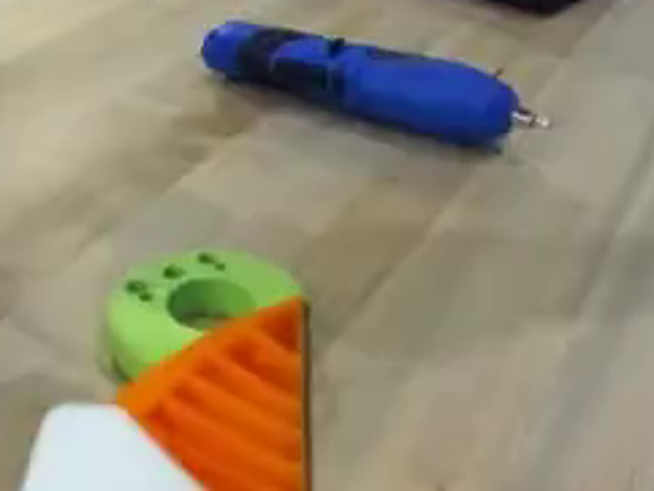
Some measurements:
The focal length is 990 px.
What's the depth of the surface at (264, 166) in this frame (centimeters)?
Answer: Approximately 56.8 cm.
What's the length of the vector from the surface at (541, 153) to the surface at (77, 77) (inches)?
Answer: Approximately 11.9 in.
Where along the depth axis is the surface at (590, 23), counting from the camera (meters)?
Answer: Approximately 0.792 m.
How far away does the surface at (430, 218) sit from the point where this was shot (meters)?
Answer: Approximately 0.536 m.
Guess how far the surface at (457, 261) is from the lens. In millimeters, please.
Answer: Approximately 503 mm.
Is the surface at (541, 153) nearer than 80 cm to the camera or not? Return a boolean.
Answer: True
